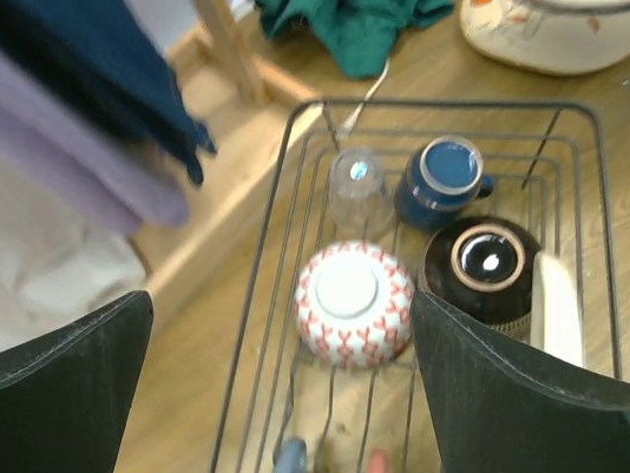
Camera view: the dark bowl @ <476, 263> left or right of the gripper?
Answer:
Right.
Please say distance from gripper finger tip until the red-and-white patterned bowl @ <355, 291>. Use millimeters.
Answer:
237 mm.
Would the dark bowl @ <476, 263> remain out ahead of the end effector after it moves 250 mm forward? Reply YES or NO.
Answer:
NO.
